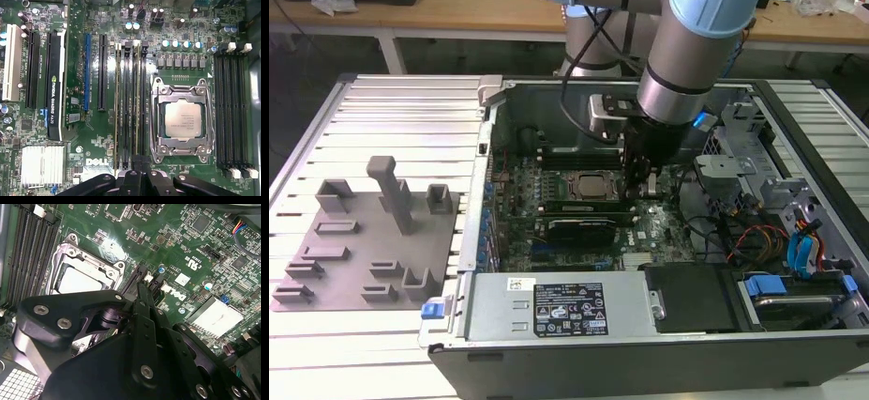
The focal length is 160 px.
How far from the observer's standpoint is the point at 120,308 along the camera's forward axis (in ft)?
0.40

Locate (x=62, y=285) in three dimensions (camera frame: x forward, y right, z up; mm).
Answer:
(189, -79, 18)

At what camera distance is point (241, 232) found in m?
0.15

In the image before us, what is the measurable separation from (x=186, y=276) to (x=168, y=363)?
118 mm

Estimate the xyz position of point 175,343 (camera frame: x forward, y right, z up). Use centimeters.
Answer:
(9.2, 2.6, -2.4)

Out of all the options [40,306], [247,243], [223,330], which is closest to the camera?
[40,306]

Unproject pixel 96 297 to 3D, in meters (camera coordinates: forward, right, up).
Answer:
(0.105, -0.021, 0.002)

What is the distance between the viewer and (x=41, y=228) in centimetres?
15.8

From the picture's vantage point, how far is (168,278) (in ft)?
0.59

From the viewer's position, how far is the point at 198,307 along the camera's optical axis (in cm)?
19.7

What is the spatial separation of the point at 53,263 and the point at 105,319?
0.11 meters

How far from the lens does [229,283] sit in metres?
0.18

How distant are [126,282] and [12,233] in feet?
0.42

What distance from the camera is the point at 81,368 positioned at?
6.2cm

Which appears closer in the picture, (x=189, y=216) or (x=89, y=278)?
(x=189, y=216)

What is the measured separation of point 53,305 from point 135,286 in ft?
0.39

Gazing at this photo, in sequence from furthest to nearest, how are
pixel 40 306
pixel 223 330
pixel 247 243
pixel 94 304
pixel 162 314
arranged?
pixel 223 330
pixel 247 243
pixel 162 314
pixel 94 304
pixel 40 306

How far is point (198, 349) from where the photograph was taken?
0.347ft

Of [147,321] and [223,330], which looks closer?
[147,321]

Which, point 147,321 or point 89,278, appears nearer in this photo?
point 147,321

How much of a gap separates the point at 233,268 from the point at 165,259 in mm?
72

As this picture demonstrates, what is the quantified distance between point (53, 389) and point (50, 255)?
15.9 centimetres

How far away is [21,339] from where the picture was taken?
0.07m
